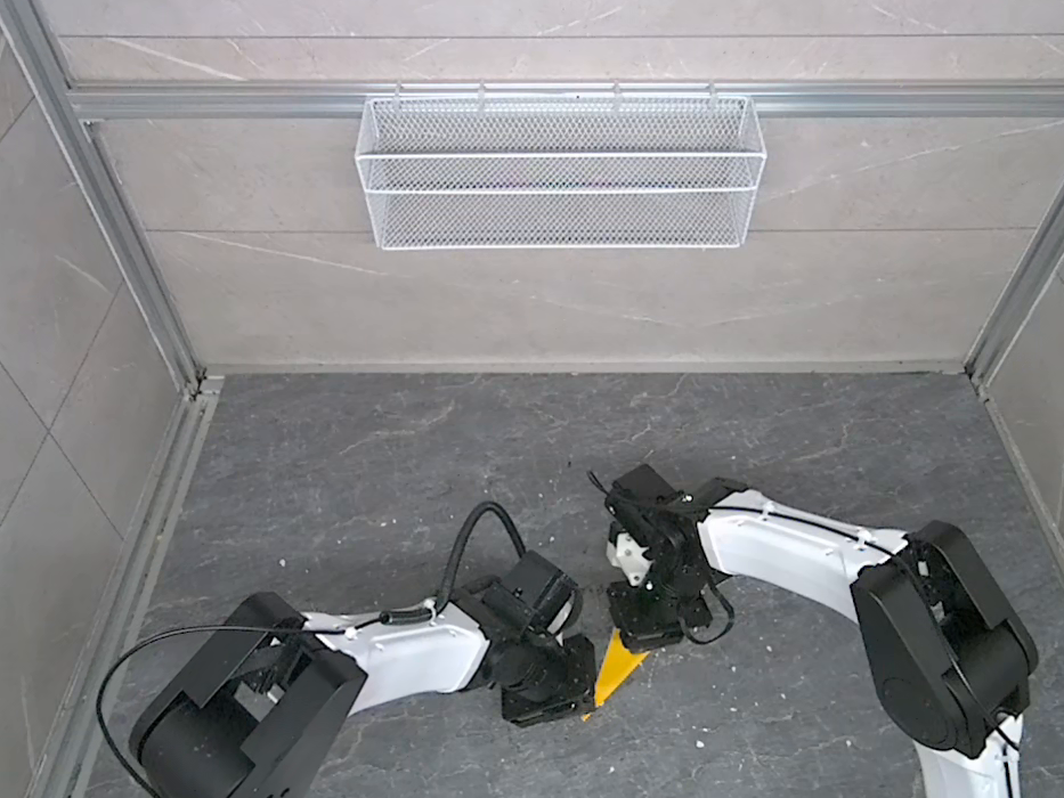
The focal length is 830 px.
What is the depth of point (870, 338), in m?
1.241
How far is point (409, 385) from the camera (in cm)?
122.3
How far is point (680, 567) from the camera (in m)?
0.765
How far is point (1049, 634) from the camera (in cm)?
96.6
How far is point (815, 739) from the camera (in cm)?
88.5
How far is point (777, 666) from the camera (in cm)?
94.2
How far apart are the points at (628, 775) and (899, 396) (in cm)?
69.1
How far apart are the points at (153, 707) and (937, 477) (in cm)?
99.0
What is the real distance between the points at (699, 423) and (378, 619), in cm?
71.2
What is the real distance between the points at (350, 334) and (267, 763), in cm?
84.7
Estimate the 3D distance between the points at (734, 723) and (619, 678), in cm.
13.2
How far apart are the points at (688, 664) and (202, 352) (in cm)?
84.4
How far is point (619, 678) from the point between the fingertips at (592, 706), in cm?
4.5
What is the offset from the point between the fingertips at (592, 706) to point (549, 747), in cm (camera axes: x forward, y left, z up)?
-2.4, 4.7, -3.6
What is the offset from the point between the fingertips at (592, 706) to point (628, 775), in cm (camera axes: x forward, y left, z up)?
-4.4, -3.5, -5.8
